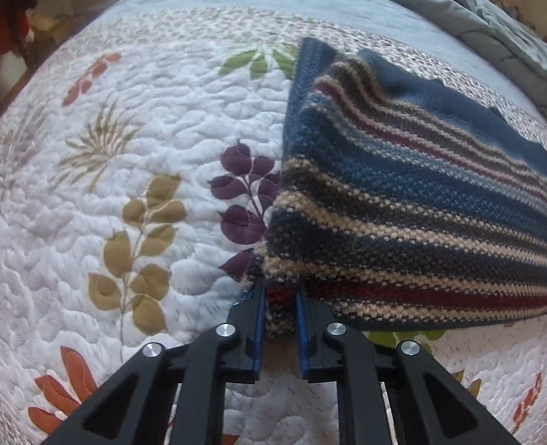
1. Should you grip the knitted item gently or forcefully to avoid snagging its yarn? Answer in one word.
Gently
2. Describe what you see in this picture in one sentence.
Black gripper fingers are positioned at the edge of a folded, striped knitted item in blue, beige and dark red, lying on a white quilt with a colorful leaf pattern.
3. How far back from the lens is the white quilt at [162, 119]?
about 16.4 cm
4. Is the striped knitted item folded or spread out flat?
The striped knitted item is folded.
